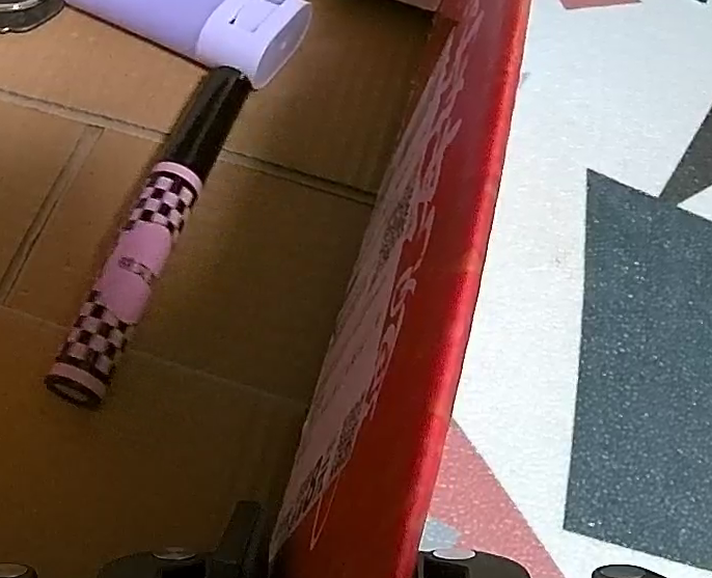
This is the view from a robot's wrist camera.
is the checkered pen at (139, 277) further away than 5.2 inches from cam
Yes.

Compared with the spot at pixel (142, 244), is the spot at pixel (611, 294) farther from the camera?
Yes.

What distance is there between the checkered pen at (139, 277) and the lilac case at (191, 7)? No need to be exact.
About 4 inches.

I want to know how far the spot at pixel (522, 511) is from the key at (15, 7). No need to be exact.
About 10 inches.

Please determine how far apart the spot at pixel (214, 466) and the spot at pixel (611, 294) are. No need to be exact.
About 6 inches.

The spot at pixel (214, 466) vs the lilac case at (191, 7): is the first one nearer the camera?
Yes.

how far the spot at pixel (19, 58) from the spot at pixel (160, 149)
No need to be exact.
About 3 inches.

